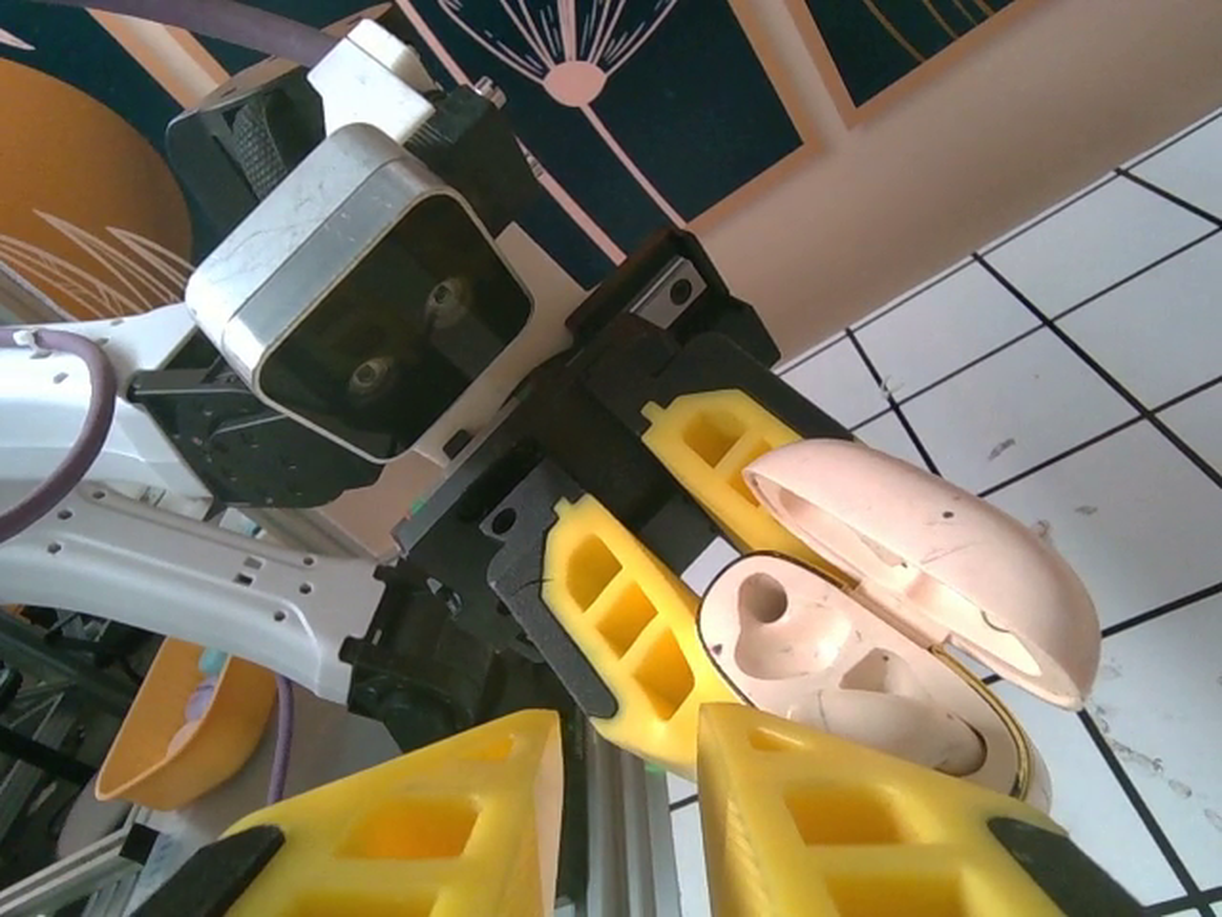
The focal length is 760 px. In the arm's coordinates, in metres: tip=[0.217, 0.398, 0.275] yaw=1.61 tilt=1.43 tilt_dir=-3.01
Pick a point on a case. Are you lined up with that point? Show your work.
Case: pixel (842, 654)
Going straight down, the gripper lands: below the image
Error right in the image ≈ 0.026 m
Error up in the image ≈ 0.014 m
Image right, in the arm's axes = (cos(yaw), sin(yaw)) = (cos(1.61), sin(1.61)) = (-0.039, 0.999)
Image up, in the arm's axes = (-sin(yaw), cos(yaw)) = (-0.999, -0.039)
Move = error right × image right + error up × image up = 0.026 × (-0.039, 0.999) + 0.014 × (-0.999, -0.039) = (-0.015, 0.025) m
Goal = tip + move = (0.217, 0.398) + (-0.015, 0.025) = (0.202, 0.423) m
Length of the move = √((-0.015)² + 0.025²) = 0.029 m
Lined up (within 0.02 m)? 0.029 ≥ 0.02, so no
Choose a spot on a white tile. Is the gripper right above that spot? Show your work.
White tile: pixel (1028, 402)
Going straight down, the gripper lands: below the image
Error right in the image ≈ 0.118 m
Error up in the image ≈ 0.309 m
Image right, in the arm's axes = (cos(yaw), sin(yaw)) = (cos(1.61), sin(1.61)) = (-0.039, 0.999)
Image up, in the arm's axes = (-sin(yaw), cos(yaw)) = (-0.999, -0.039)
Move = error right × image right + error up × image up = 0.118 × (-0.039, 0.999) + 0.309 × (-0.999, -0.039) = (-0.313, 0.106) m
Goal = tip + move = (0.217, 0.398) + (-0.313, 0.106) = (-0.096, 0.504) m
Length of the move = √((-0.313)² + 0.106²) = 0.330 m
Lined up (within 0.02 m)? 0.330 ≥ 0.02, so no
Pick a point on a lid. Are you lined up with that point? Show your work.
Lid: pixel (951, 568)
Going straight down, the gripper lands: below the image
Error right in the image ≈ 0.043 m
Error up in the image ≈ 0.008 m
Image right, in the arm's axes = (cos(yaw), sin(yaw)) = (cos(1.61), sin(1.61)) = (-0.039, 0.999)
Image up, in the arm's axes = (-sin(yaw), cos(yaw)) = (-0.999, -0.039)
Move = error right × image right + error up × image up = 0.043 × (-0.039, 0.999) + 0.008 × (-0.999, -0.039) = (-0.010, 0.043) m
Goal = tip + move = (0.217, 0.398) + (-0.010, 0.043) = (0.207, 0.441) m
Length of the move = √((-0.010)² + 0.043²) = 0.044 m
Lined up (within 0.02 m)? 0.044 ≥ 0.02, so no
